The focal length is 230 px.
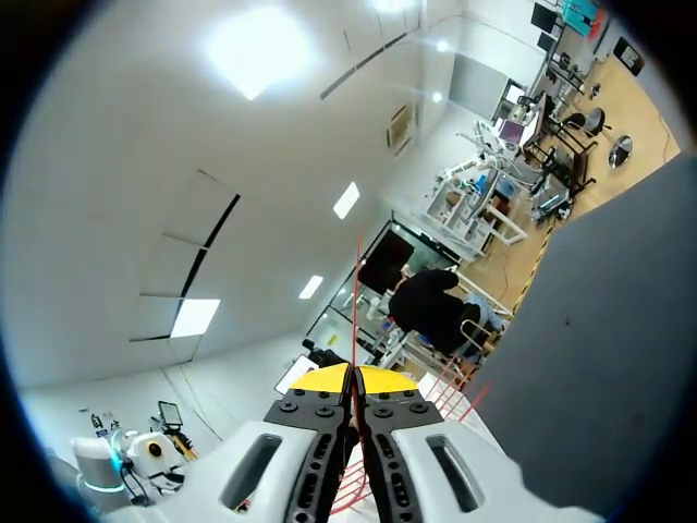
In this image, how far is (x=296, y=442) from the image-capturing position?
52 millimetres

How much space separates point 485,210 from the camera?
395.5cm

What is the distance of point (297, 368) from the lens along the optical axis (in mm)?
2371

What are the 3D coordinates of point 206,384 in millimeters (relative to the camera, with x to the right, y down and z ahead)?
(-2031, 1617, 2370)

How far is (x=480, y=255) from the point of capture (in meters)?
4.21

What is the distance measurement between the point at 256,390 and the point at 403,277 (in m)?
2.96

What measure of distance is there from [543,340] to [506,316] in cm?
188.9

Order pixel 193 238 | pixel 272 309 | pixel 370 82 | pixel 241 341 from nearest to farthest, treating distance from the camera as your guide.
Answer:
pixel 193 238 → pixel 370 82 → pixel 241 341 → pixel 272 309

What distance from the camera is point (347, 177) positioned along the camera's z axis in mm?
3388

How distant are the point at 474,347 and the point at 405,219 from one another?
173.74 inches

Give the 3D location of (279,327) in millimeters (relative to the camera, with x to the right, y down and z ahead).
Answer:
(-1701, 1386, 4906)

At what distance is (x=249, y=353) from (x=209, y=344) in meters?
1.16

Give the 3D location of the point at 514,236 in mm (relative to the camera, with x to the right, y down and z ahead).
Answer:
(2229, -408, 2613)

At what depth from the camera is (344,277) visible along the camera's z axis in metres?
6.48

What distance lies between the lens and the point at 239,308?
305.6 centimetres

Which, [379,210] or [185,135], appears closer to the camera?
[185,135]

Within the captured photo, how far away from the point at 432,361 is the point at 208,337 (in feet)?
9.54

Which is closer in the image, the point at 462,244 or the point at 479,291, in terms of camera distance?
the point at 479,291

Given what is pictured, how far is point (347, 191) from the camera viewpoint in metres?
3.69

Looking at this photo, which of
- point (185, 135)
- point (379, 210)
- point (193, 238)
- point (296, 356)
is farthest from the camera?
point (379, 210)

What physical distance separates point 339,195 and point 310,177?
3.177 ft

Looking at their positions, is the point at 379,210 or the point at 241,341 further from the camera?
the point at 379,210

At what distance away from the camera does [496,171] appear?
8.072 ft
